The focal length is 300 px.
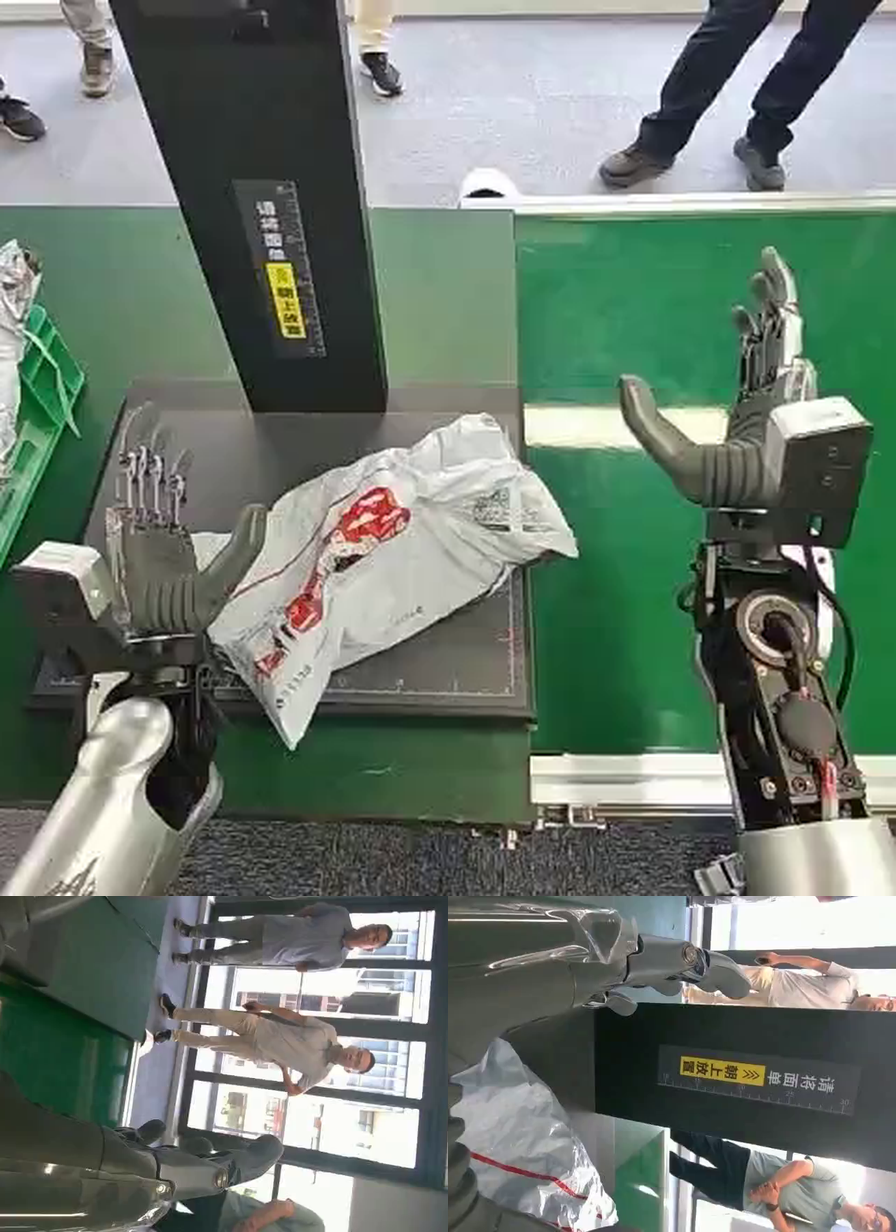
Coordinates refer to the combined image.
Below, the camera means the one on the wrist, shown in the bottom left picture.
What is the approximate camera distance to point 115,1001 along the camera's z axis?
60.5 cm

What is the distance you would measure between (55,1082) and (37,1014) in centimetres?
12.9

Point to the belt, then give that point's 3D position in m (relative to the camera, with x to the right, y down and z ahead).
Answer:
(58,1064), at (-0.303, 0.002, 0.531)

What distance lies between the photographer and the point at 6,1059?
0.430 metres

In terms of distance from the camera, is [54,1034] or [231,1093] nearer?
[54,1034]

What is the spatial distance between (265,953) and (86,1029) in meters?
1.824

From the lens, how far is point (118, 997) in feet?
2.017

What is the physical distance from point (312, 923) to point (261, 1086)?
4.964 feet

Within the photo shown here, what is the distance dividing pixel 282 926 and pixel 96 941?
1858 millimetres

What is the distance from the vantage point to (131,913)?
0.627m

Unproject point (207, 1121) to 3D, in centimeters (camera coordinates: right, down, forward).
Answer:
(-17.6, 59.8, 312.7)

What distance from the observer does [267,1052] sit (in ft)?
7.304

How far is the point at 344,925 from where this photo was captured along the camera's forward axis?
2.101 m

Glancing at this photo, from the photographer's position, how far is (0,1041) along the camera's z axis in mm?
417

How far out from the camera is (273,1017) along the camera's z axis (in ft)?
7.465

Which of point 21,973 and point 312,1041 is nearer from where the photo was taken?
point 21,973

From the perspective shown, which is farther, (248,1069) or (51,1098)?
(248,1069)

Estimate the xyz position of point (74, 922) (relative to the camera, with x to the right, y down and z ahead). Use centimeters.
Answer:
(-23.8, -22.7, 46.5)
